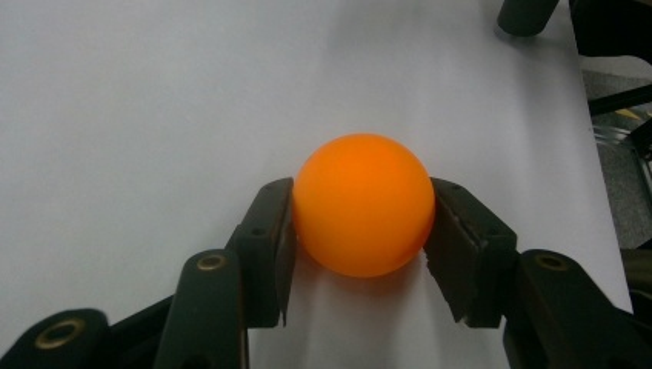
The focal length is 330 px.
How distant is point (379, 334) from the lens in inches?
3.87

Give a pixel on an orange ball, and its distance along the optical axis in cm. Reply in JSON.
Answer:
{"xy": [363, 205], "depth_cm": 7.0}

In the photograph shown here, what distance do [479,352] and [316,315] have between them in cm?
5.0

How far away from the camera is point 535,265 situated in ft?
0.204

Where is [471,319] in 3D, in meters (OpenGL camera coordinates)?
(0.031, -0.028, -0.070)

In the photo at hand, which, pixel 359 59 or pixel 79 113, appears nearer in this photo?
pixel 79 113

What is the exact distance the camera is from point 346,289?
0.104 meters

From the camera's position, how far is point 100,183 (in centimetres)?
11.4

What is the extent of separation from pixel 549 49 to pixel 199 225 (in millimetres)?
204

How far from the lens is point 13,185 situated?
11.1 centimetres

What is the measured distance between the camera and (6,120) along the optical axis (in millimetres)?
124

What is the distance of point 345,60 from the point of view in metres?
0.162

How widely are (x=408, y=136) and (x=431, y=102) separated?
0.025 meters

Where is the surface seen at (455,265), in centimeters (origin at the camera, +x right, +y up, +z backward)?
(2.9, -1.8, -7.5)

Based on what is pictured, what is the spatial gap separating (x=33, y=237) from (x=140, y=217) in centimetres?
3.1

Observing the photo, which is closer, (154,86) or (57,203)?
(57,203)

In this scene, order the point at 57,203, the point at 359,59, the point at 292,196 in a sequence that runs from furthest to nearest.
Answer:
the point at 359,59
the point at 57,203
the point at 292,196

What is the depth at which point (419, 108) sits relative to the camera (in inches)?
5.92
